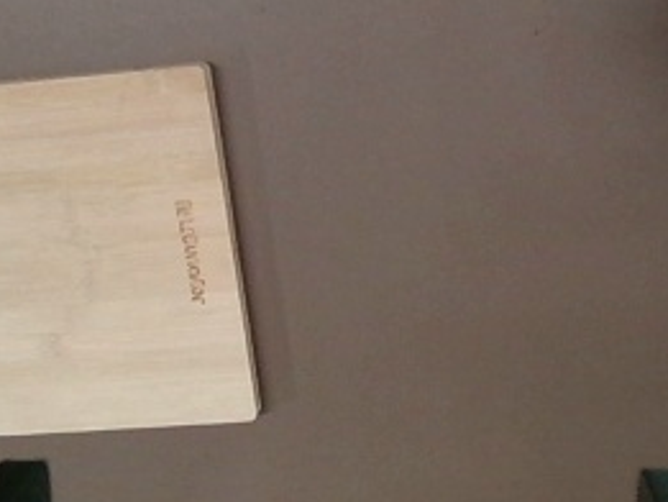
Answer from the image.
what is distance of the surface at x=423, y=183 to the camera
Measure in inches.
24.6 inches
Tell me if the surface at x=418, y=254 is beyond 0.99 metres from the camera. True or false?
false
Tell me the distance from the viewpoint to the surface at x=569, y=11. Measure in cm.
57.8 centimetres
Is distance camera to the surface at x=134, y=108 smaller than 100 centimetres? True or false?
true
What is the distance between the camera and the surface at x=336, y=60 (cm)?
60.6 centimetres
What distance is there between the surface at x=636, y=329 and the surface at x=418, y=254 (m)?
0.149 metres
